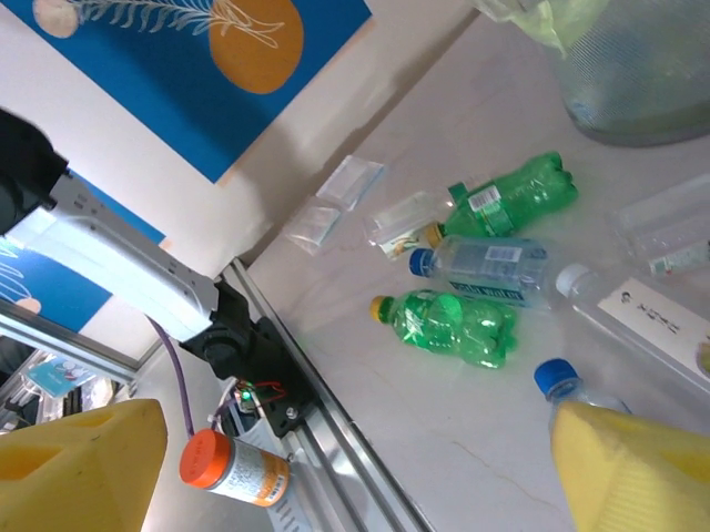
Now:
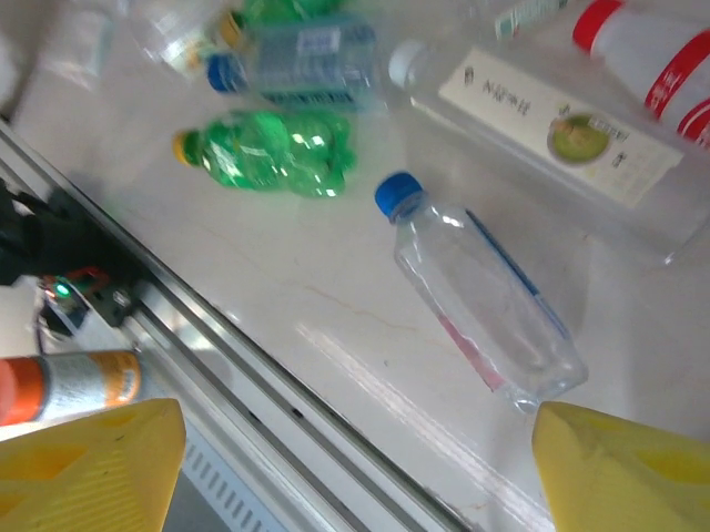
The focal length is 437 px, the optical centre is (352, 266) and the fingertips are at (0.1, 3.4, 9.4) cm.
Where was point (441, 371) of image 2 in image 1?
out of view
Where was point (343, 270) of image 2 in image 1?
[492, 434]
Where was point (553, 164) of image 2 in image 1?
[700, 377]
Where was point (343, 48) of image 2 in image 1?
[522, 261]
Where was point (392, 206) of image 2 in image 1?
[550, 384]
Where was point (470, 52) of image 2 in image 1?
[628, 281]
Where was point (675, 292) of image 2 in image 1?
out of view
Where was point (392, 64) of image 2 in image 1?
[559, 279]
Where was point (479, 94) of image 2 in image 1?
[634, 312]
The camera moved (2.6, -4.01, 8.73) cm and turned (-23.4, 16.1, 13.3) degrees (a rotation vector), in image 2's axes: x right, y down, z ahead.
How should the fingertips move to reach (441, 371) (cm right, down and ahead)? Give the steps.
Same point in image 1: out of view, so can't triangulate
Depth ≈ 29.3 cm
Right of the camera = (x − centre x) × depth / focal length = (441 − 352) × 29.3 / 437 = 6.0 cm
Down from the camera = (y − centre y) × depth / focal length = (371 − 266) × 29.3 / 437 = 7.0 cm
Offset = (right, down, depth) − fingertips = (6.0, 7.0, 29.3) − (0.1, 3.4, 9.4) = (5.9, 3.6, 19.9) cm
Between the fingers? no
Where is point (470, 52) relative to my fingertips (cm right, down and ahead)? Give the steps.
Same point in image 1: (628, 281)
Lens distortion: small
Corrected for the turn = (628, 281) rotated by (23.4, -16.1, -13.3) degrees = (472, 54)
Parallax in x = 472 − 470 = 2 px, too small to triangulate
Depth ≈ 24.9 cm
Right of the camera = (x − centre x) × depth / focal length = (470 − 352) × 24.9 / 437 = 6.7 cm
Down from the camera = (y − centre y) × depth / focal length = (52 − 266) × 24.9 / 437 = -12.2 cm
Offset = (right, down, depth) − fingertips = (6.7, -12.2, 24.9) − (0.1, 3.4, 9.4) = (6.6, -15.6, 15.5) cm
Between the fingers? no
